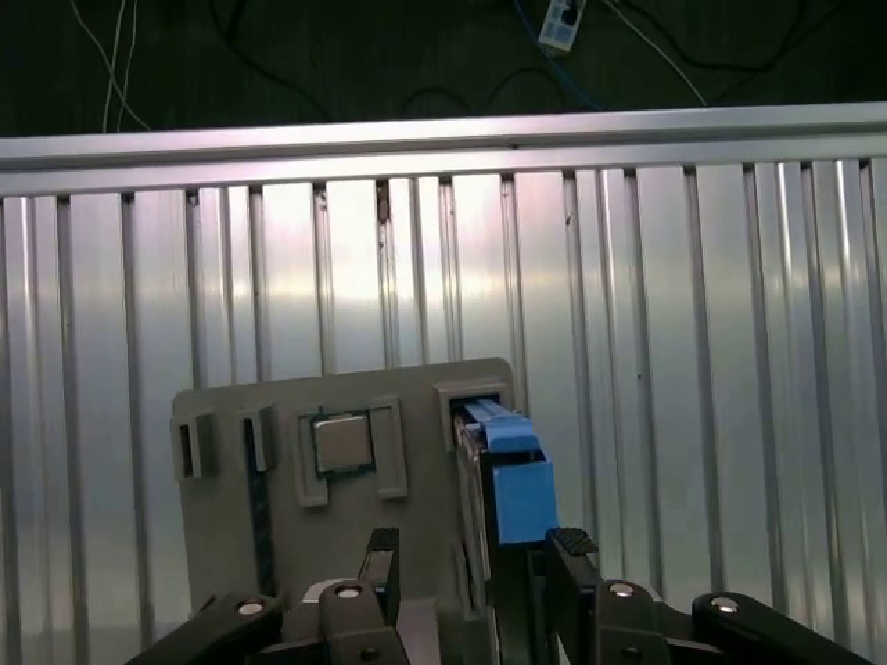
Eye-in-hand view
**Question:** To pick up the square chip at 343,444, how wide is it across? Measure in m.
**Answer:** Roughly 0.031 meters.

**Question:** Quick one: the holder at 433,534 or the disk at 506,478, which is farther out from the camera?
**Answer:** The holder.

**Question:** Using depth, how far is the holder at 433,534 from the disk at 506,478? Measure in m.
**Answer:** Roughly 0.168 meters.

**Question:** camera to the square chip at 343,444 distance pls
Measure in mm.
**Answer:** Roughly 324 millimeters.

